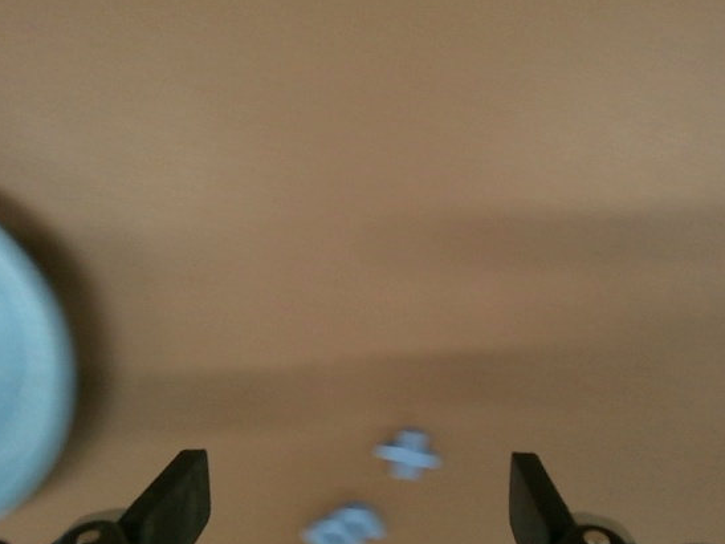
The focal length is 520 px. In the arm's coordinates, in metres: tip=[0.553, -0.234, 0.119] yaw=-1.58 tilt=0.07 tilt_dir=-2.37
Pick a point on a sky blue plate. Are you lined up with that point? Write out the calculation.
Sky blue plate: at (17, 350)
Going straight down, the gripper lands at: (362, 368)
Offset right in the image ≈ -0.183 m
Offset up in the image ≈ 0.016 m
Image right, in the arm's axes = (cos(yaw), sin(yaw)) = (cos(-1.58), sin(-1.58)) = (-0.009, -1.000)
Image up, in the arm's axes = (-sin(yaw), cos(yaw)) = (1.000, -0.009)
Move = offset right · image right + offset up · image up = -0.183 · (-0.009, -1.000) + 0.016 · (1.000, -0.009) = (0.018, 0.183) m
New position = tip + move = (0.553, -0.234) + (0.018, 0.183) = (0.571, -0.051) m
Length of the move = √(0.018² + 0.183²) = 0.184 m
Lined up (within 0.02 m)? 0.184 ≥ 0.02, so no
